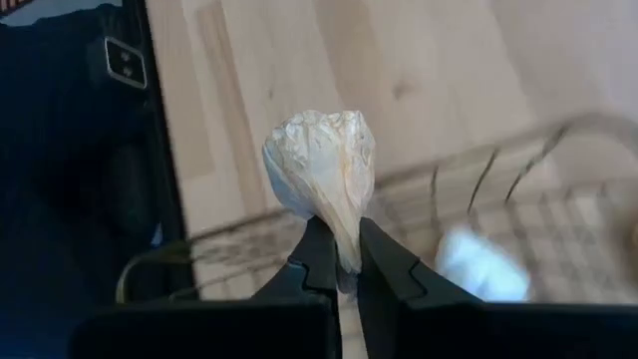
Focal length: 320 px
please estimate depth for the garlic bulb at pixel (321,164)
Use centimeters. Somewhere near 9.8 cm.
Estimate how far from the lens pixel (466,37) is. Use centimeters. 26.9 cm from the camera.
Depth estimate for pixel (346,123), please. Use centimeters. Looks like 10.3 cm.
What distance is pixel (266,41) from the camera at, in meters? It's roughly 0.325 m from the lens.
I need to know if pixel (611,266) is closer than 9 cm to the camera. No.
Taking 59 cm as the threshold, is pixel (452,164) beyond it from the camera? No.
